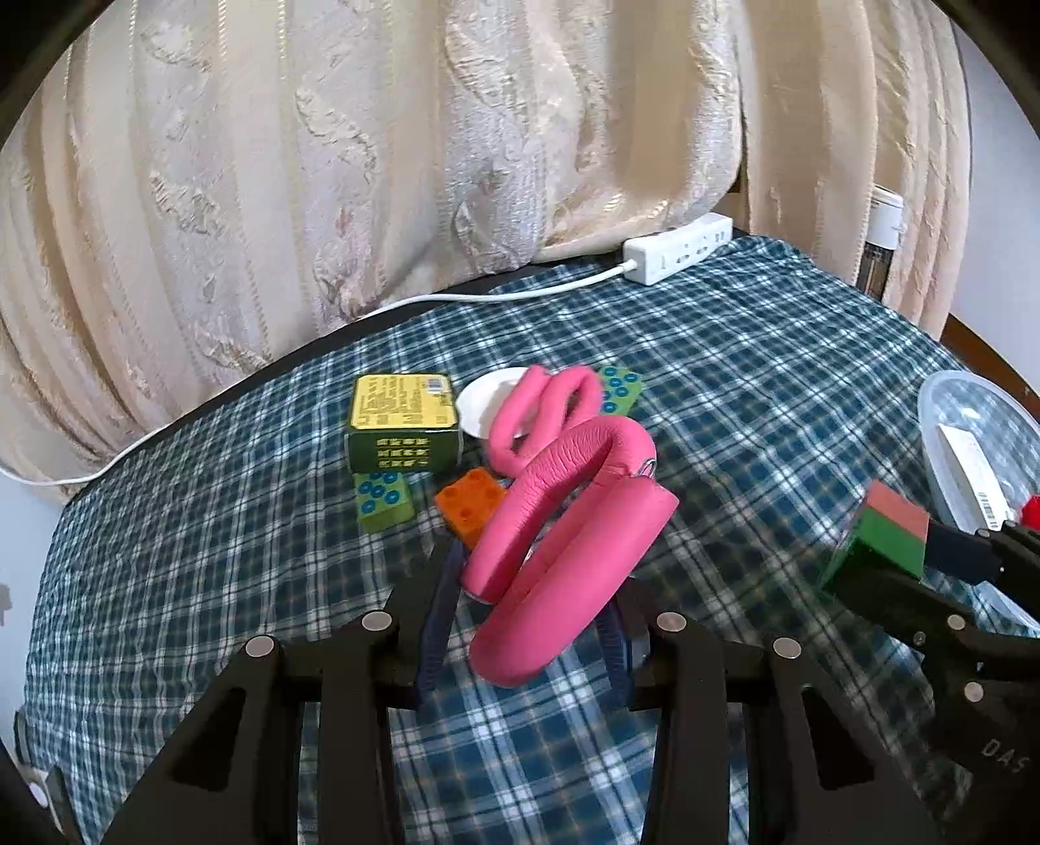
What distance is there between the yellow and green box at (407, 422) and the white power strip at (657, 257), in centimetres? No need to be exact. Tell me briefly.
approx 30 cm
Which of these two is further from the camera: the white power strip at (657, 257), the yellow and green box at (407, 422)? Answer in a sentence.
It would be the white power strip.
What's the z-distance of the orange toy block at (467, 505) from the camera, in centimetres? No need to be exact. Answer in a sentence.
It's roughly 20 cm from the lens.
